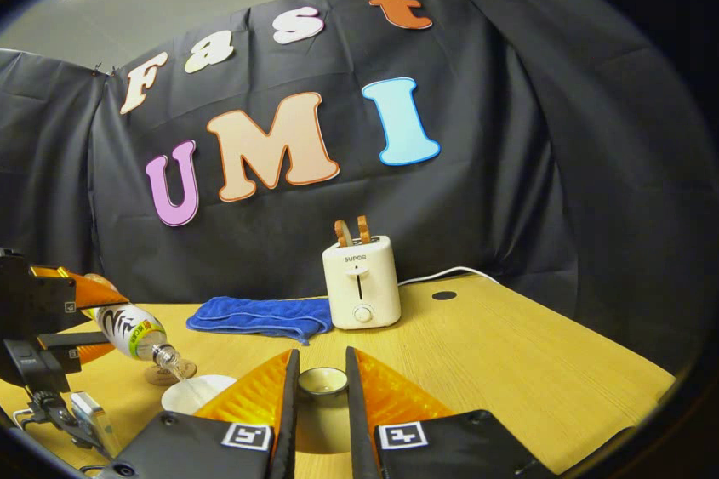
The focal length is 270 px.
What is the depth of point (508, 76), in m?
0.550
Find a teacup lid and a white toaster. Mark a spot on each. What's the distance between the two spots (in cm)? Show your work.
Teacup lid: at (322, 382), depth ≈ 11.4 cm
White toaster: at (361, 282), depth ≈ 45.5 cm
Difference across the image ≈ 6.5 cm
Depth difference = 45.5 − 11.4 = 34.1 cm
Straight-line distance = √(difference across the image² + depth difference²) = √(6.5² + 34.1²) = 34.7 cm
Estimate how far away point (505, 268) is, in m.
0.632
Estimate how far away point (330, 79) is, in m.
0.760
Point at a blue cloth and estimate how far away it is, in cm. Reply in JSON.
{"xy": [258, 316], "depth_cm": 53.0}
